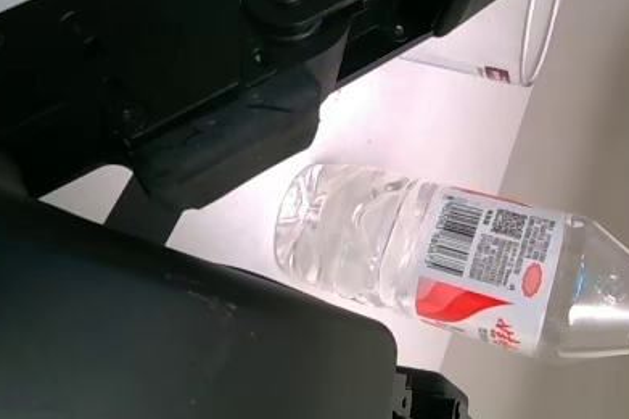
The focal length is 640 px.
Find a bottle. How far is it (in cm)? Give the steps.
Location: (531, 281)
Endpoints: (484, 340), (527, 206)
Size in pixels = √((527 − 484)² + (340 − 206)²) = 141 px
Real size ≈ 5.2 cm
Depth = focal length × real size ÷ size in pixels = 640 × 5.2 ÷ 141 = 23.6 cm
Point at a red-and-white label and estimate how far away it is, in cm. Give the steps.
Location: (489, 252)
Endpoints: (469, 334), (500, 200)
Size in pixels = √((500 − 469)² + (334 − 200)²) = 138 px
Real size ≈ 5.1 cm
Depth = focal length × real size ÷ size in pixels = 640 × 5.1 ÷ 138 = 23.7 cm
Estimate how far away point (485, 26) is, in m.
0.256
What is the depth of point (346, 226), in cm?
25.4
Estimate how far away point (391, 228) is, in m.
0.246
